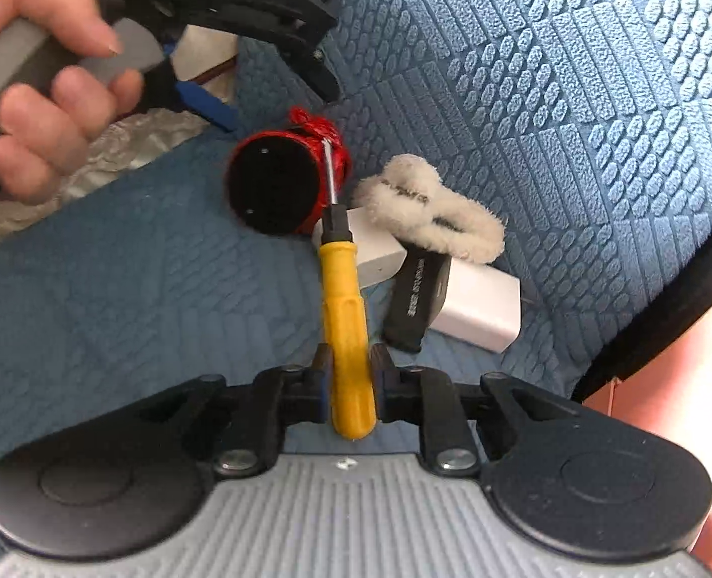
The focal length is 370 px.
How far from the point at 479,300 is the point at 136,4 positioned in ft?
0.801

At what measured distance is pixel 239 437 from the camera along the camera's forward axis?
6.4 cm

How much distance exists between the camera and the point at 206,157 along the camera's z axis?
0.271 meters

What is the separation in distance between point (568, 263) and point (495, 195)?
2.47 inches

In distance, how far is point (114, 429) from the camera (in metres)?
0.058

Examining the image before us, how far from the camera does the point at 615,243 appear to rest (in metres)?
0.174

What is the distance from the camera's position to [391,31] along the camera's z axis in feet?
0.632

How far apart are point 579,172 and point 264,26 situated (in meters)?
0.183

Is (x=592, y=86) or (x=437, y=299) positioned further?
(x=437, y=299)

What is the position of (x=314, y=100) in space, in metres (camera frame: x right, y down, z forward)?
(-0.031, -0.142, 0.255)

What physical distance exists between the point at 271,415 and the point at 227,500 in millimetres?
26

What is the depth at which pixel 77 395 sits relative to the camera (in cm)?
14.1

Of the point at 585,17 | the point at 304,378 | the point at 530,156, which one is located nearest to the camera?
the point at 304,378

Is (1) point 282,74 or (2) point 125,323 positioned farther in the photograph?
(1) point 282,74

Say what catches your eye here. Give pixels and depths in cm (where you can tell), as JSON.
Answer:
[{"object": "white fluffy band", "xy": [432, 204]}, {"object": "yellow screwdriver", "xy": [344, 304], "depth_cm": 13.9}, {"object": "white charger", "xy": [478, 304], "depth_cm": 21.1}, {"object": "white block", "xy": [377, 249], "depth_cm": 21.9}]

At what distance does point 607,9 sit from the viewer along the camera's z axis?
113 mm

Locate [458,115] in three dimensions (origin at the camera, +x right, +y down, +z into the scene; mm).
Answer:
(62, -104, 201)

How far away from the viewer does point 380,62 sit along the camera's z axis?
0.688 ft
